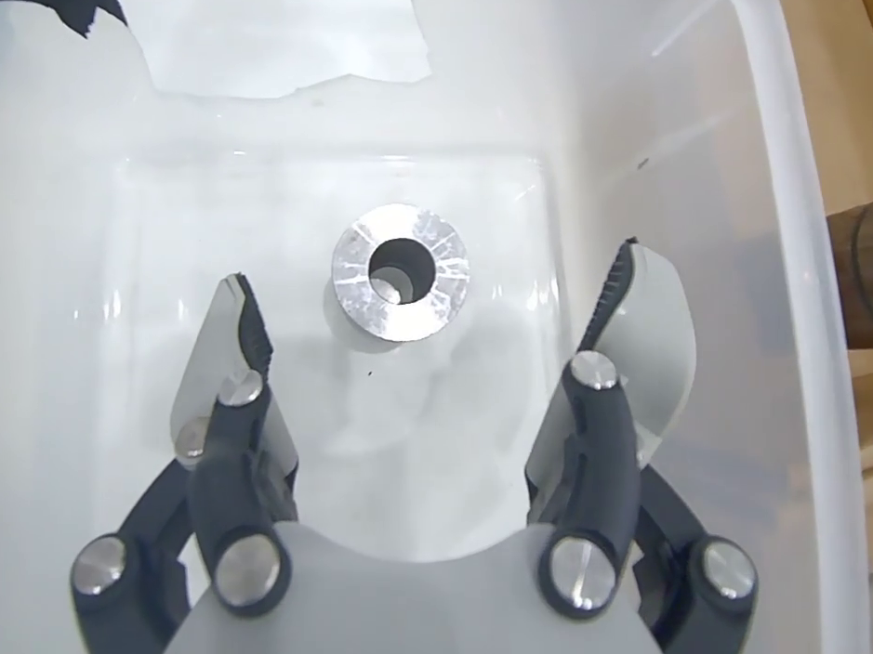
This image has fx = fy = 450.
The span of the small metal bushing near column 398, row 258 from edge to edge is 0.037 m.
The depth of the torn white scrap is 0.106 m.
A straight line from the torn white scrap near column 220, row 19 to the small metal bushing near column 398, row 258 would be 0.076 m long.
